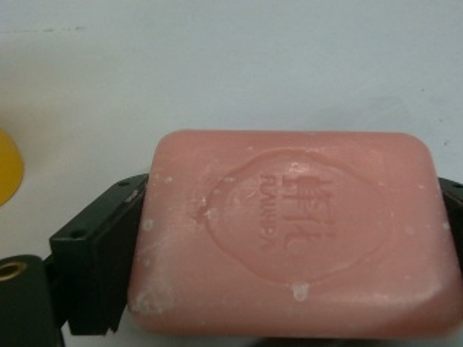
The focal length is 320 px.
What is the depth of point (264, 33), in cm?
14.7
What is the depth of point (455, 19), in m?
0.152
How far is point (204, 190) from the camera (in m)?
0.076
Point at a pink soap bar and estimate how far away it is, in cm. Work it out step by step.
Position in the image: (294, 245)
Edge pixels: (140, 232), (451, 235)
Span in the image = sqrt((451 - 140)^2 + (235 - 232)^2) = 311 px
Real span ≈ 7.3 cm
Depth = focal length * real span / span in the image = 320 * 7.3 / 311 = 7.5 cm
